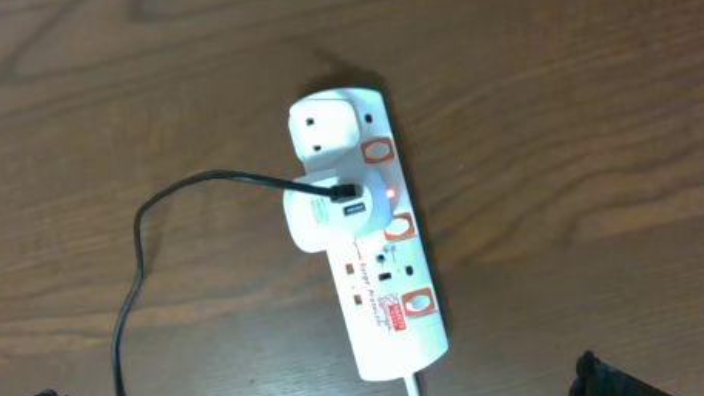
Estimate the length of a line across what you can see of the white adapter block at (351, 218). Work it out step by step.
Actual span ≈ 20.7 cm
Opposite edges: (318, 92), (394, 378)
Apparent span = sqrt((394 - 318)^2 + (378 - 92)^2) = 296 px
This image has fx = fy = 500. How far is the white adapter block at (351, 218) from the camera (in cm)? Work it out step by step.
Distance from the camera = focal length * actual span / apparent span = 500 * 20.7 / 296 = 35.0 cm
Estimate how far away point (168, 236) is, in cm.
40.7
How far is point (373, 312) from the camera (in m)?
0.351
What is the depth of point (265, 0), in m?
0.384
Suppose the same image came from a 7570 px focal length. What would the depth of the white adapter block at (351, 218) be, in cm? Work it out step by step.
Distance from the camera = focal length * actual span / apparent span = 7570 * 20.7 / 296 = 529.4 cm
